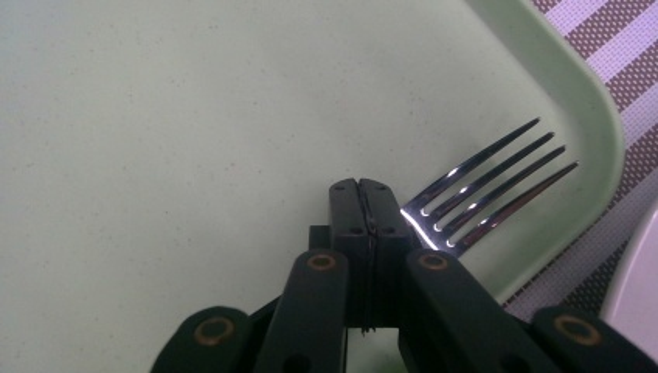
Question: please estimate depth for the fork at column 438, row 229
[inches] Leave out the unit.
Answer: 4.0

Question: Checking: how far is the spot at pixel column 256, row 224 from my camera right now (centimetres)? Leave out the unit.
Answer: 11.3

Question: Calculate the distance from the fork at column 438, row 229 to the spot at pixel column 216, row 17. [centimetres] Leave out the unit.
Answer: 10.5

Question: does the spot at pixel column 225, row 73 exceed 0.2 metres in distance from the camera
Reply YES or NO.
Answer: NO

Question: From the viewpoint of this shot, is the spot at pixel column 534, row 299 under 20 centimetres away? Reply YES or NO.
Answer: YES

